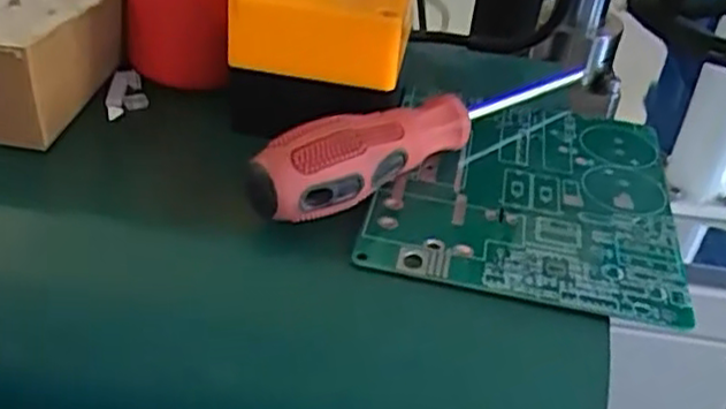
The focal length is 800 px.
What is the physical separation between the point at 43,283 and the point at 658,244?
239 millimetres

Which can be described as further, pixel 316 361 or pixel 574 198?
pixel 574 198

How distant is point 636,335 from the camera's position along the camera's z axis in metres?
0.49

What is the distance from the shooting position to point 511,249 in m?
0.30

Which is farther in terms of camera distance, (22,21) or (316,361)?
(22,21)

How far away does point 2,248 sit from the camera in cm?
30.5

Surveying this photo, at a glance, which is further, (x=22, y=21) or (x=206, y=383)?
(x=22, y=21)

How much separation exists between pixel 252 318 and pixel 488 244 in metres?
0.09

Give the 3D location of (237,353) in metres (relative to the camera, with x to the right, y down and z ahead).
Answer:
(-0.045, 0.054, 0.289)

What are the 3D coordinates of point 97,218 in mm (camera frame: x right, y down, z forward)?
(-102, 5, 308)

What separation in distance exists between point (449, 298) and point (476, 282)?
0.47 inches

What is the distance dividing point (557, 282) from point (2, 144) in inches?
9.02

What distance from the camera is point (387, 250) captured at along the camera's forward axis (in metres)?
0.30

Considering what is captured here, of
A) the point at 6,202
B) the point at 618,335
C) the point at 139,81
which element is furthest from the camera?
the point at 618,335

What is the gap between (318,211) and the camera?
298 millimetres

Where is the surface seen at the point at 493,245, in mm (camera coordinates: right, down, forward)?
(49, 16, 302)

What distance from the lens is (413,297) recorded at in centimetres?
28.3

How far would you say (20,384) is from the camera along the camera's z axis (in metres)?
0.30

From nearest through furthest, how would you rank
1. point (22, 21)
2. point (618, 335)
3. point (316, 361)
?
1. point (316, 361)
2. point (22, 21)
3. point (618, 335)

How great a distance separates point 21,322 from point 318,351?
11.4cm

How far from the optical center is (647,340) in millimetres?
497

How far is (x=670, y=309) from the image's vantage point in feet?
0.92

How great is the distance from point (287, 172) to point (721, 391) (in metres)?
0.39
